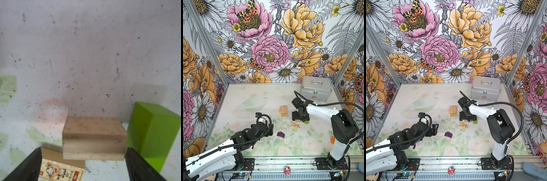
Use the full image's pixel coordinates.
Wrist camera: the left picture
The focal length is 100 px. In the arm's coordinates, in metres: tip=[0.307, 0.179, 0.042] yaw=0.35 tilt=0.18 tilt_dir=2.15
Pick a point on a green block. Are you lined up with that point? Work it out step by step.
Green block: at (153, 125)
Where the gripper would land: (82, 150)
Gap right in the picture ≈ 0.063 m
Gap up in the picture ≈ 0.025 m
Picture right, in the arm's axes = (cos(yaw), sin(yaw)) = (cos(0.35), sin(0.35)) = (0.939, 0.343)
Picture up, in the arm's axes = (-sin(yaw), cos(yaw)) = (-0.343, 0.939)
Move = gap right * picture right + gap up * picture up = 0.063 * (0.939, 0.343) + 0.025 * (-0.343, 0.939) = (0.051, 0.045) m
New position = tip + move = (0.307, 0.179) + (0.051, 0.045) = (0.358, 0.224) m
Distance to move = sqrt(0.051^2 + 0.045^2) = 0.068 m
Lined up (within 0.02 m)? 0.068 >= 0.02, so no
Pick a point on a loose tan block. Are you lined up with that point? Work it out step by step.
Loose tan block: at (93, 134)
Where the gripper would land: (82, 150)
Gap right in the picture ≈ 0.010 m
Gap up in the picture ≈ 0.016 m
Picture right, in the arm's axes = (cos(yaw), sin(yaw)) = (cos(0.35), sin(0.35)) = (0.939, 0.343)
Picture up, in the arm's axes = (-sin(yaw), cos(yaw)) = (-0.343, 0.939)
Move = gap right * picture right + gap up * picture up = 0.010 * (0.939, 0.343) + 0.016 * (-0.343, 0.939) = (0.004, 0.018) m
New position = tip + move = (0.307, 0.179) + (0.004, 0.018) = (0.311, 0.197) m
Distance to move = sqrt(0.004^2 + 0.018^2) = 0.018 m
Lined up (within 0.02 m)? 0.018 < 0.02, so yes
